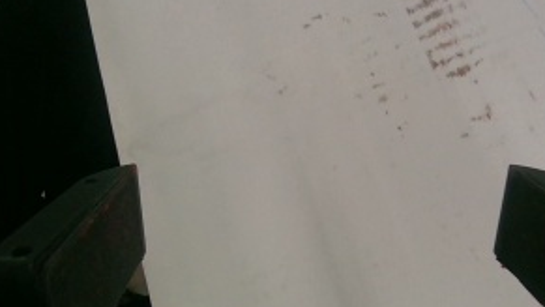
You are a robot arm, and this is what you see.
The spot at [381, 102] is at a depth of 27.3 centimetres.
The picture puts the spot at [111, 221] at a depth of 8.1 centimetres.
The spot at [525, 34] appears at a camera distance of 27.3 centimetres.
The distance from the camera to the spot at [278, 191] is 26.8 centimetres.
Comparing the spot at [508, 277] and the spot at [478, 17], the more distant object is the spot at [478, 17].
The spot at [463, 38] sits 27.7 centimetres from the camera.
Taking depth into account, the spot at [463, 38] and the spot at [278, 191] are 16.5 centimetres apart.
